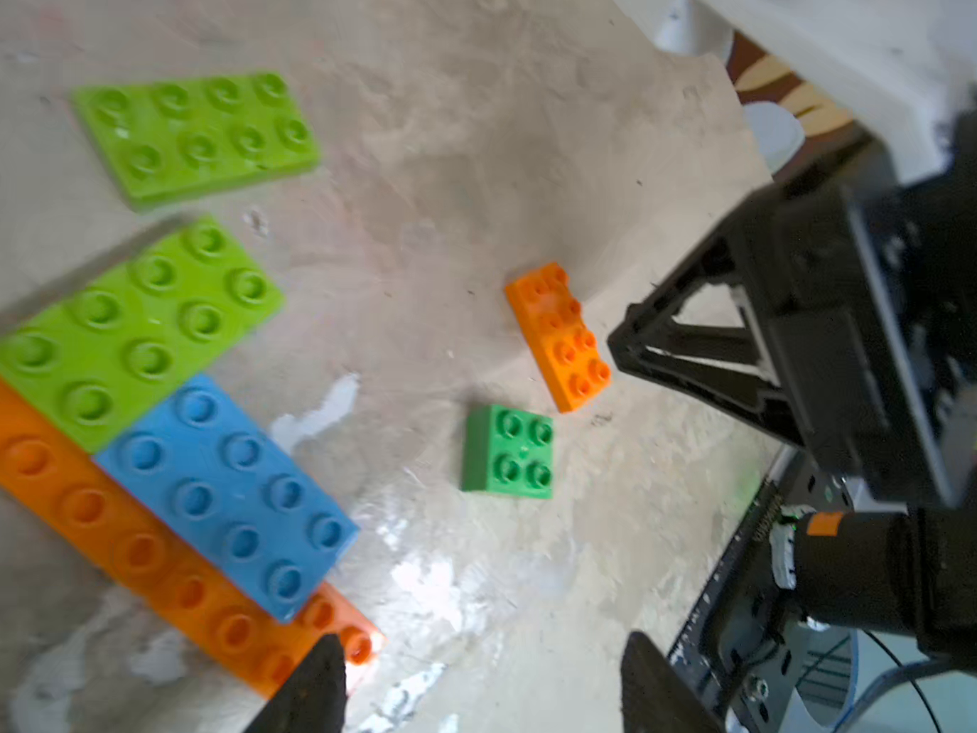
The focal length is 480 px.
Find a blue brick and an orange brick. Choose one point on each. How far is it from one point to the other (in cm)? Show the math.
Blue brick: at (193, 458), depth: about 13.1 cm
Orange brick: at (577, 372), depth: about 22.9 cm
Offset across the image: about 12.6 cm
Depth offset = 22.9 - 13.1 = 9.8 cm
Total distance = sqrt(offset across the image^2 + depth offset^2) = sqrt(12.6^2 + 9.8^2) = 16.0 cm
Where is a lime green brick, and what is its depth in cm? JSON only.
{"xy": [104, 355], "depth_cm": 12.3}
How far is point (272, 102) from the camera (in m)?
0.167
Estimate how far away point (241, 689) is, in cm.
14.3
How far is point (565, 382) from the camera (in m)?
0.224
